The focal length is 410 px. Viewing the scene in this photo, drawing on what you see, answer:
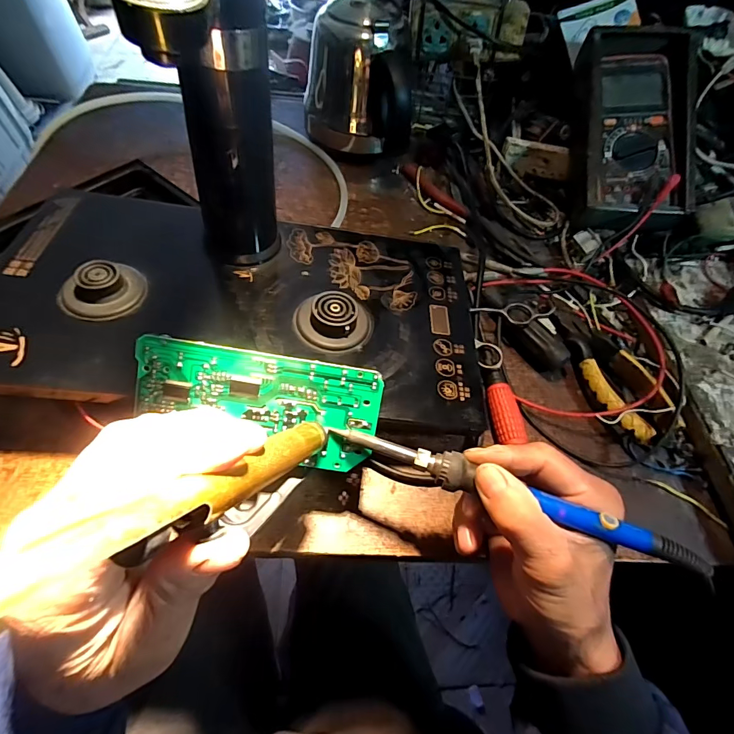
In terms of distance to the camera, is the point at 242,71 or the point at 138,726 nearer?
the point at 242,71

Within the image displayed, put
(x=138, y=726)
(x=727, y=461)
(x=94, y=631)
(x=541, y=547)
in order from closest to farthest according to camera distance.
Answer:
(x=94, y=631), (x=541, y=547), (x=727, y=461), (x=138, y=726)

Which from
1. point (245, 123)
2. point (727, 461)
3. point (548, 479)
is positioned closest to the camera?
point (548, 479)

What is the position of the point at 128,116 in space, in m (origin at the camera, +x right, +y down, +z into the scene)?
(-0.287, -0.302, 0.495)

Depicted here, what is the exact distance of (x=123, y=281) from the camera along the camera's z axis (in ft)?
1.001

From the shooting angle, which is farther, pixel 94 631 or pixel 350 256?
pixel 350 256

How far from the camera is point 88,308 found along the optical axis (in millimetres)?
292

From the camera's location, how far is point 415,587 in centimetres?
99.6

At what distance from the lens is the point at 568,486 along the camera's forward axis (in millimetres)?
233

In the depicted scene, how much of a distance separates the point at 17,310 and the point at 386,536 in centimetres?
30.4

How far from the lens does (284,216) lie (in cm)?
45.9

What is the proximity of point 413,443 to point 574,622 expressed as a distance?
0.153 meters

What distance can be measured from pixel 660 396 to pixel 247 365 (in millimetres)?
326

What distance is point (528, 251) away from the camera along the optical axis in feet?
1.485

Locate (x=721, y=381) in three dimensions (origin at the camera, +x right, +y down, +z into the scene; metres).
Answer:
(0.302, 0.013, 0.350)

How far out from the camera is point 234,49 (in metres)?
0.235

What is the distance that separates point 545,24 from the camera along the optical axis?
49.6cm

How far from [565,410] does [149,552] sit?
0.340 metres

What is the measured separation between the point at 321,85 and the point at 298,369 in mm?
400

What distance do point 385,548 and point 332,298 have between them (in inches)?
7.32

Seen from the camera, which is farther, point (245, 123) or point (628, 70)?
point (628, 70)

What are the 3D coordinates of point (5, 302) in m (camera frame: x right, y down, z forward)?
(-0.254, -0.045, 0.289)

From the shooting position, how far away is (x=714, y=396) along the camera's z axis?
1.120ft
